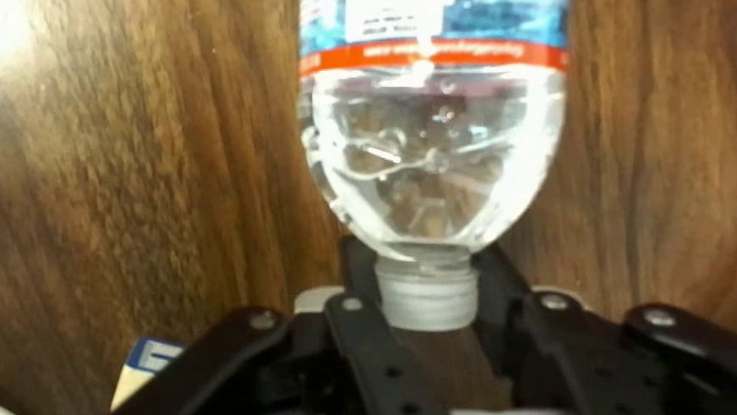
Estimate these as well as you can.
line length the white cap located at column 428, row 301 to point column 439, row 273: 0.007 metres.
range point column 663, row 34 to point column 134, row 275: 0.179 metres.
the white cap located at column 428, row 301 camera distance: 0.146 metres.
